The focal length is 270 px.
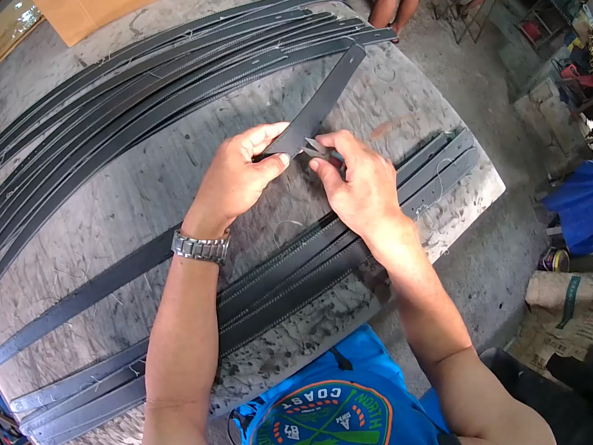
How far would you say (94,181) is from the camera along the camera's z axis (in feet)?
1.131

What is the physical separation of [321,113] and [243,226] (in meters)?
0.179

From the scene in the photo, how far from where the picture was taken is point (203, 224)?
263 mm

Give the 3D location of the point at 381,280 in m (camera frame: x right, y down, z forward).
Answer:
(0.119, 0.082, 0.365)

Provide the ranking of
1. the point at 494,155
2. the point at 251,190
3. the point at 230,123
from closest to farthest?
the point at 251,190, the point at 230,123, the point at 494,155

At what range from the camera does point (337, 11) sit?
0.432 m

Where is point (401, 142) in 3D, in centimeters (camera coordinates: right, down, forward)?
(16.8, -12.5, 39.9)

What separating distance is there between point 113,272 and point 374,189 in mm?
368

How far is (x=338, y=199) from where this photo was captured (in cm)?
28.9

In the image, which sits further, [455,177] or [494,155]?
[494,155]

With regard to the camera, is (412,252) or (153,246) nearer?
(412,252)

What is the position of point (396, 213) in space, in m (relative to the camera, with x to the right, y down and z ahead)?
(0.108, -0.009, 0.282)

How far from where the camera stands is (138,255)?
1.113ft

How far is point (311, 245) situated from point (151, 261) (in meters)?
0.221

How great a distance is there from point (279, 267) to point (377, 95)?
32.0 centimetres

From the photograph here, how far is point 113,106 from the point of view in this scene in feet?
1.160

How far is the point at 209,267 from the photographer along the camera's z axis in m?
0.275

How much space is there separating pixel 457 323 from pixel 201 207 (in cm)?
33.8

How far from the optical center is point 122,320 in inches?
12.60

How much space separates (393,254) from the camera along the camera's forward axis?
0.282 m

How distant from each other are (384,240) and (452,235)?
19.7cm

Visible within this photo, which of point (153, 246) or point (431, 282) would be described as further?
point (153, 246)

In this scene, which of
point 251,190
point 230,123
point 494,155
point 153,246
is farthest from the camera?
point 494,155
